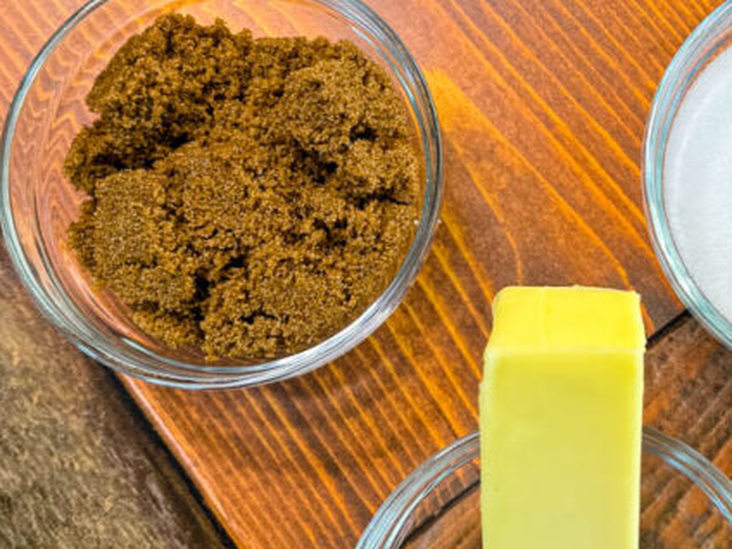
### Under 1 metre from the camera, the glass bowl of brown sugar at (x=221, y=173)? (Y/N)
Y.

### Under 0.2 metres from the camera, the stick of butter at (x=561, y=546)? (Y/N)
N.

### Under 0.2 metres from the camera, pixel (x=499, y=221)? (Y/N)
N.

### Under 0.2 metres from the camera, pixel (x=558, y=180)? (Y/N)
N.

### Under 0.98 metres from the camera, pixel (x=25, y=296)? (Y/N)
Y.

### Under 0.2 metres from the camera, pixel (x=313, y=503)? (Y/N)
N.

